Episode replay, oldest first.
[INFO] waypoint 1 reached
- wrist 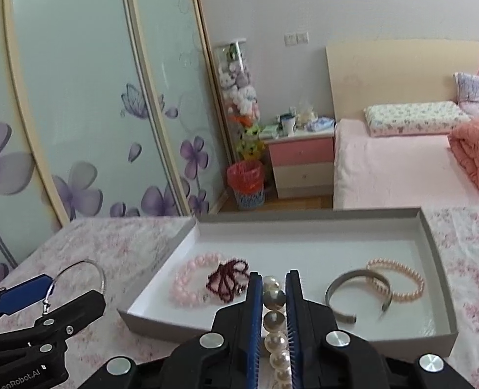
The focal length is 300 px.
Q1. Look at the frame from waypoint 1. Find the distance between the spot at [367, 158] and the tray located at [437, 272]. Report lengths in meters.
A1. about 1.24 m

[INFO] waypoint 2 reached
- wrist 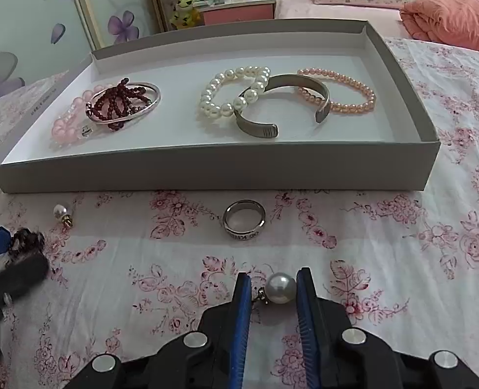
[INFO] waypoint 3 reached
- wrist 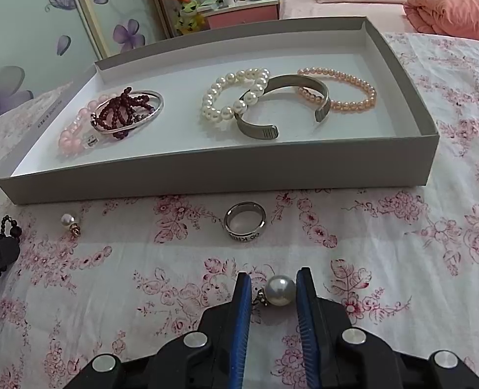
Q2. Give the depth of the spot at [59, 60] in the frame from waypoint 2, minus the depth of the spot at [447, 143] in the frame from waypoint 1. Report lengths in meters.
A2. -0.22 m

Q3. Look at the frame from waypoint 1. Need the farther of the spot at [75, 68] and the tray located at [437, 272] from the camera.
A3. the spot at [75, 68]

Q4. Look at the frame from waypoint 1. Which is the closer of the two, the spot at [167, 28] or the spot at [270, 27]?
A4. the spot at [167, 28]

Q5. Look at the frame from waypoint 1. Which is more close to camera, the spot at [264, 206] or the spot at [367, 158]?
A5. the spot at [367, 158]

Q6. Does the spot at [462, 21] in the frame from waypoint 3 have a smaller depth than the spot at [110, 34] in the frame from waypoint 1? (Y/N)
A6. Y

